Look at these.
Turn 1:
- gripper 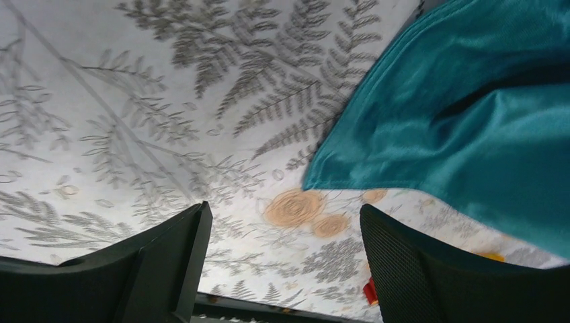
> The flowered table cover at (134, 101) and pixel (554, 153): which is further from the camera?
pixel (554, 153)
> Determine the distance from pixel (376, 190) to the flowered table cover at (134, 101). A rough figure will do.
about 15 cm
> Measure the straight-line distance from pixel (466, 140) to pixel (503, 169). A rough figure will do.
about 3 cm
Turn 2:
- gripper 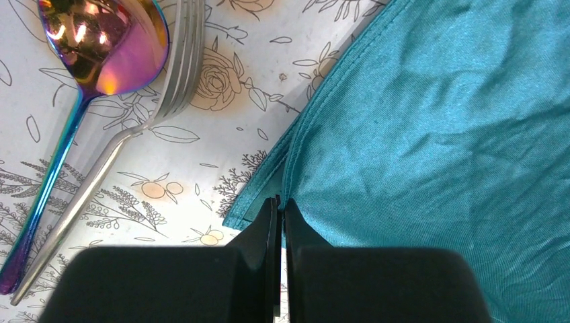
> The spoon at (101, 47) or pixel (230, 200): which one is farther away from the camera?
pixel (230, 200)
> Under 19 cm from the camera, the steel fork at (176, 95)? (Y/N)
Y
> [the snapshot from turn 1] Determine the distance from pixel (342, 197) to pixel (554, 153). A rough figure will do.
about 12 cm
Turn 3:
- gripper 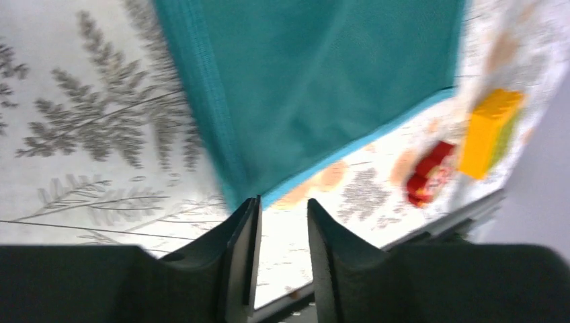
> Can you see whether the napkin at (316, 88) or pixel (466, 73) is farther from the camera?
pixel (466, 73)
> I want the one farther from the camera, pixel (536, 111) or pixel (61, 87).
pixel (536, 111)
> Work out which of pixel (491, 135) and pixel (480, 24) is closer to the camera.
pixel (480, 24)
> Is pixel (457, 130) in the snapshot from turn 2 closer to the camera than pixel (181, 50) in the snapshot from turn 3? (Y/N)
N
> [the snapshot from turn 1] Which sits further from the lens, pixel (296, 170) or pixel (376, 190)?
pixel (376, 190)
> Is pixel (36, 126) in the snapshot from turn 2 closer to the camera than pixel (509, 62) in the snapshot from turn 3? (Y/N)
Y
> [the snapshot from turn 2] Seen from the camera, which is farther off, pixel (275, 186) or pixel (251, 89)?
pixel (275, 186)
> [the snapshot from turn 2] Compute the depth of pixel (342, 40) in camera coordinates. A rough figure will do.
about 12 cm
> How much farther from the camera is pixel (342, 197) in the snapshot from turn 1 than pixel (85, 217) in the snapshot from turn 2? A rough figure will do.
4 cm
